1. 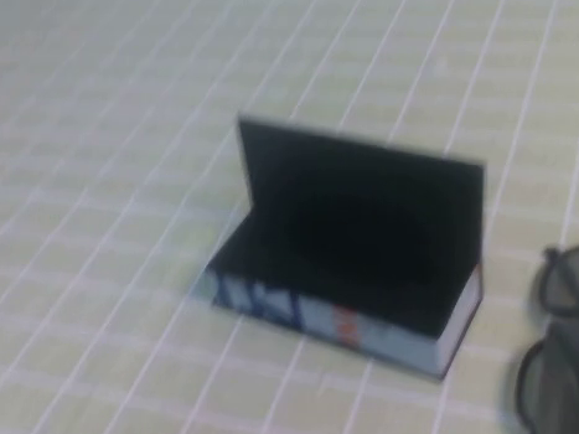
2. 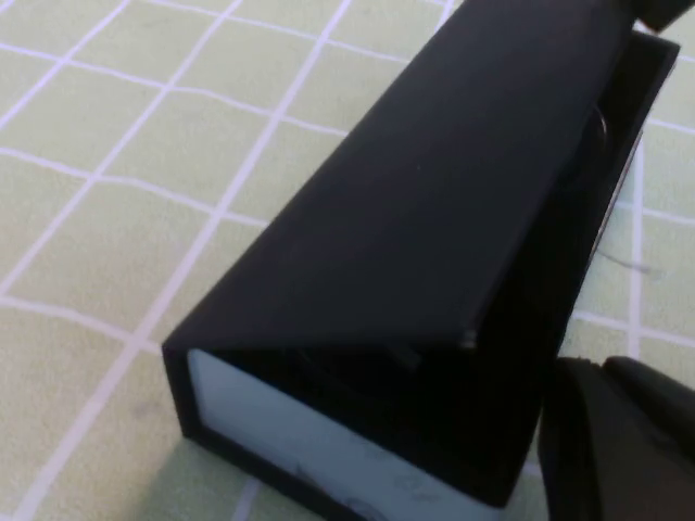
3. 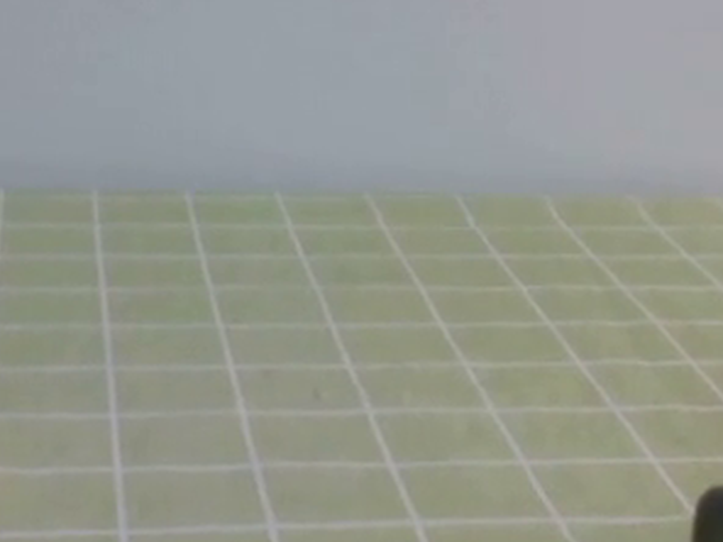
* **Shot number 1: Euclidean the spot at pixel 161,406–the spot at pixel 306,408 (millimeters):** 96
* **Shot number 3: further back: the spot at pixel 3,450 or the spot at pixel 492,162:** spot at pixel 492,162
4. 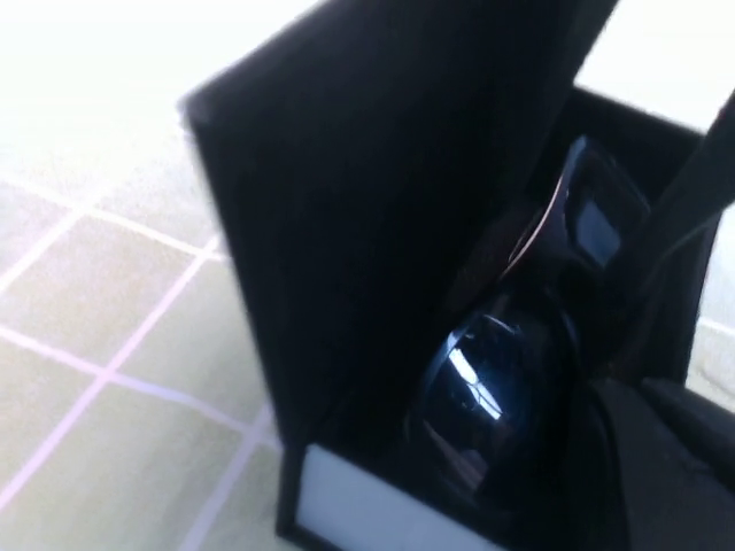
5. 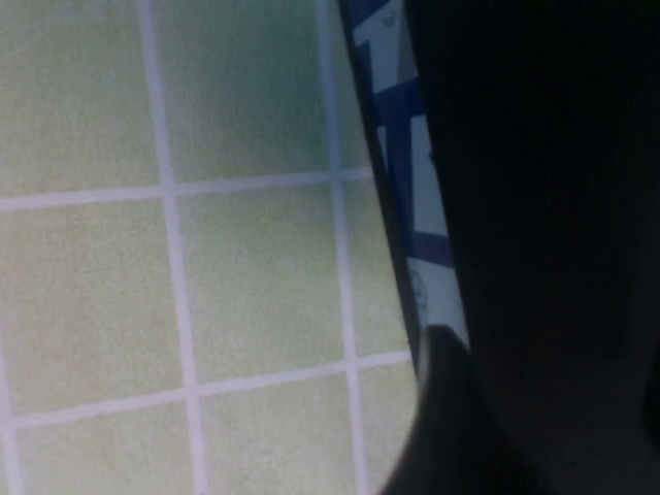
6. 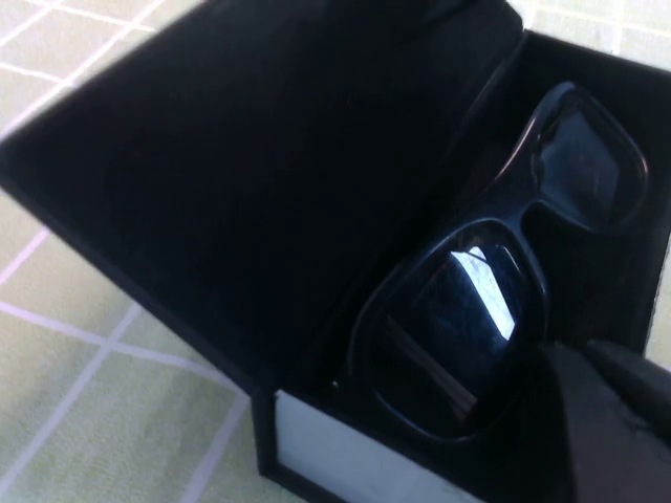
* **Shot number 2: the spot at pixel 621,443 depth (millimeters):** 89
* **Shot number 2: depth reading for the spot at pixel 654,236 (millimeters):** 197
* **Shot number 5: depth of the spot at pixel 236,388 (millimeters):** 153
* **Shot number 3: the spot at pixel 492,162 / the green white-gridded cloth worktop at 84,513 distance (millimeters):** 403
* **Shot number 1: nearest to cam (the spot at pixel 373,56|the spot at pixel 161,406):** spot at pixel 161,406
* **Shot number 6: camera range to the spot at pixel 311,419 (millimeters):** 119
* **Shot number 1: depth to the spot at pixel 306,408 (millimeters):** 456
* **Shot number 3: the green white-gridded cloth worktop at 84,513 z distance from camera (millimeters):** 462
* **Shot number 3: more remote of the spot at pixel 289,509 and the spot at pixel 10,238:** spot at pixel 10,238
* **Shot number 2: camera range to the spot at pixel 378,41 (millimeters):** 251
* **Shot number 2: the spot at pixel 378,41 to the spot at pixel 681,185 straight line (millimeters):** 119
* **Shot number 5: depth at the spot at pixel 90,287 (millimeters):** 143
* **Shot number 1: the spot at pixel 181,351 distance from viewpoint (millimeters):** 511
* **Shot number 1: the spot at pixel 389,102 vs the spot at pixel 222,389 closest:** spot at pixel 222,389
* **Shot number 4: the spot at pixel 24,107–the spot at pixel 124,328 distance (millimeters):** 103
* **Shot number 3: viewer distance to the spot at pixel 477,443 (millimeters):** 525
